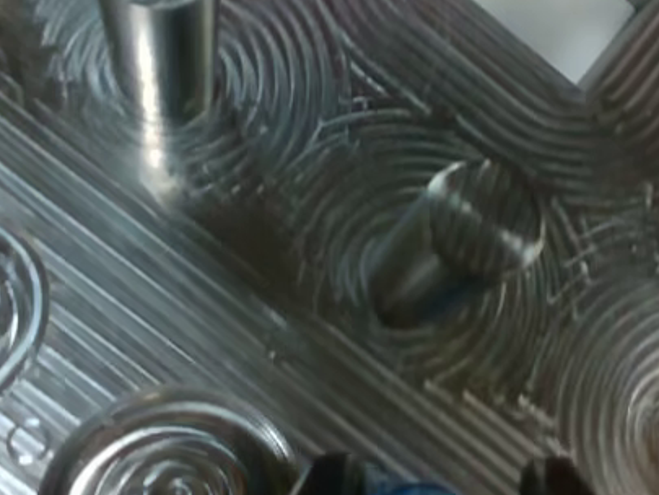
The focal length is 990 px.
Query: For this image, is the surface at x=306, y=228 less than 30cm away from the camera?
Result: yes
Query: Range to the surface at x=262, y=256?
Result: 16.6cm
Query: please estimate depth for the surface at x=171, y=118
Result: 16.8cm
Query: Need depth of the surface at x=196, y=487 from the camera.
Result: 16.0cm
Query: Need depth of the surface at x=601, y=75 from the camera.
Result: 18.5cm
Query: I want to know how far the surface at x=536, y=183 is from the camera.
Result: 17.6cm
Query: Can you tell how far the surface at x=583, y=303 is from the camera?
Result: 17.3cm
